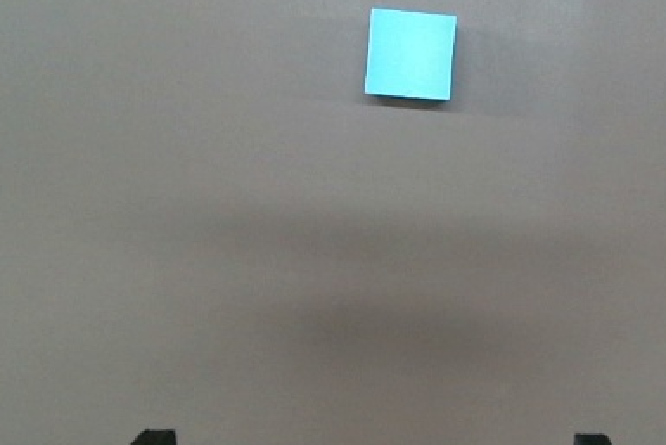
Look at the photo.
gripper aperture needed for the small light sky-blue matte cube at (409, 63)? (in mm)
around 60 mm
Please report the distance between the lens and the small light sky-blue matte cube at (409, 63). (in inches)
around 19.3 in
